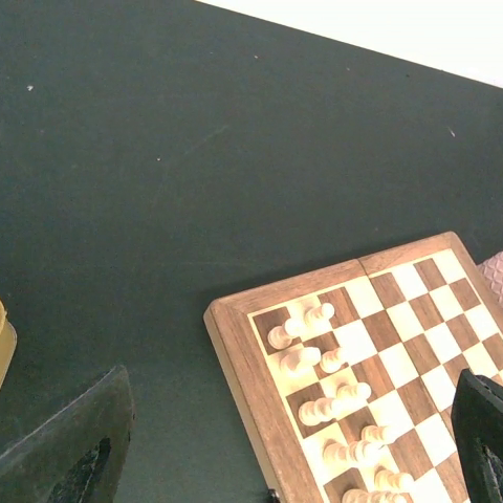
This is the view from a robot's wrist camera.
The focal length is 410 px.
Input: Is 10 cm more than the distance from the fingertips to the board at pixel (417, 319)?
a: No b: Yes
Output: a: No
Input: Approach-axis distance from fingertips to the pale pawn at pixel (301, 361), please.
a: 14.9 cm b: 32.4 cm
Output: a: 14.9 cm
Input: How far must the arm move sideways so the gripper is aligned with the pale pawn at pixel (301, 361)? I need it in cm.
Output: Right by 0.4 cm.
